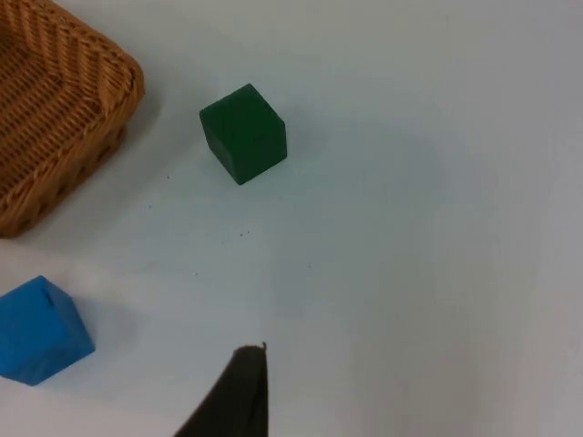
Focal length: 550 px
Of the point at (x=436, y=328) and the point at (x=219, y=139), the point at (x=219, y=139) is higher.
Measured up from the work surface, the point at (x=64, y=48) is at forty-two millimetres.
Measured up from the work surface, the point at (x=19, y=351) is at forty-nine millimetres.
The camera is three hundred ninety-three millimetres above the work surface.
